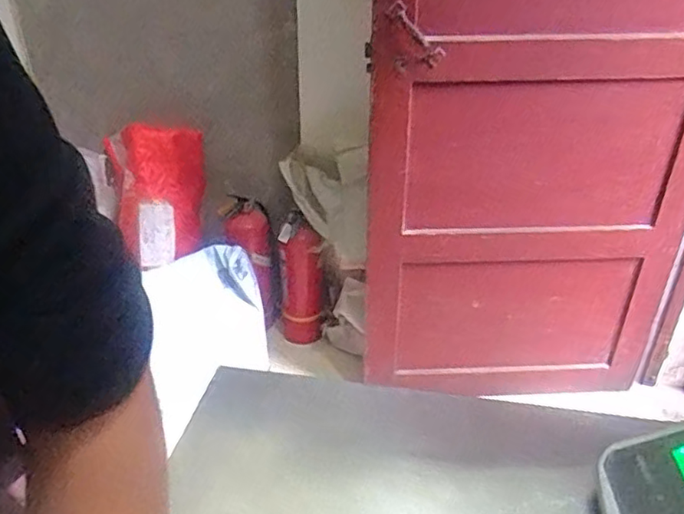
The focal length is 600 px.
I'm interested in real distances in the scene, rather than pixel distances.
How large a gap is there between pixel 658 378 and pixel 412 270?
0.773m

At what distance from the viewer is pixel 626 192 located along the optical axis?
1.380 metres

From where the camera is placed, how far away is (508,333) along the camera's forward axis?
160.3cm

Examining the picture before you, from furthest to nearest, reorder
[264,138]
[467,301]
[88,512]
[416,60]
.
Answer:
[264,138] > [467,301] > [416,60] > [88,512]

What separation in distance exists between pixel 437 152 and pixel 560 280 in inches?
18.37

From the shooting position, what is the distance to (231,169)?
1823 millimetres

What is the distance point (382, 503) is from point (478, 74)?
92.1cm

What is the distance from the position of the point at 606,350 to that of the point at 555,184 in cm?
49.8

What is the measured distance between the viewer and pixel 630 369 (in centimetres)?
160.0

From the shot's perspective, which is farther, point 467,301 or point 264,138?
point 264,138

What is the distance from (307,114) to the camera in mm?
1666

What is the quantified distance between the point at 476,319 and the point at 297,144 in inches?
27.52

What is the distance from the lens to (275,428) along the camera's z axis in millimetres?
612

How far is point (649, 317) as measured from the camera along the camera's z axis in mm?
1514

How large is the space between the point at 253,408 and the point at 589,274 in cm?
112.9

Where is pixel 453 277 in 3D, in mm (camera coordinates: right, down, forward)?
(282, 51, 1527)

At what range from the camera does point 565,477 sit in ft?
1.756

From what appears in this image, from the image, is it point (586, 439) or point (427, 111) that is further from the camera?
point (427, 111)

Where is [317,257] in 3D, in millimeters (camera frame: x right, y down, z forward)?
(-69, 1, 1723)

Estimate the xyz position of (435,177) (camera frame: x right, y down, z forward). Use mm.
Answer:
(218, -185, 1414)

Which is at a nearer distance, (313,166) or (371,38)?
(371,38)

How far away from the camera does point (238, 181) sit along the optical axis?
1820 mm

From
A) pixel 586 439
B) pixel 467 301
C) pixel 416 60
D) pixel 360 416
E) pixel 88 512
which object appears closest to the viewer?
pixel 88 512
